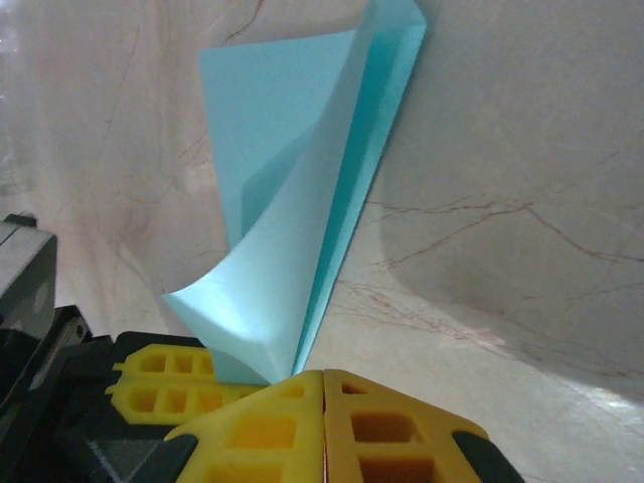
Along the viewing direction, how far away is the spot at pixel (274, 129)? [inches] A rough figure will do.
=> Estimated at 5 inches.
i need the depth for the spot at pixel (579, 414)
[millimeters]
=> Estimated at 88 millimeters.
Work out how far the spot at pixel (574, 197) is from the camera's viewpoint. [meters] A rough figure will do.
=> Maybe 0.08 meters.
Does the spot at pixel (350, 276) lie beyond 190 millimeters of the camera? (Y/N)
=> N.
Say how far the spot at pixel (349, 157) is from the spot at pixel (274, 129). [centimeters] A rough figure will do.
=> Close to 3 centimeters.
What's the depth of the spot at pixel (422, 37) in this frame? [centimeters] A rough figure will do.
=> Looks like 8 centimeters.
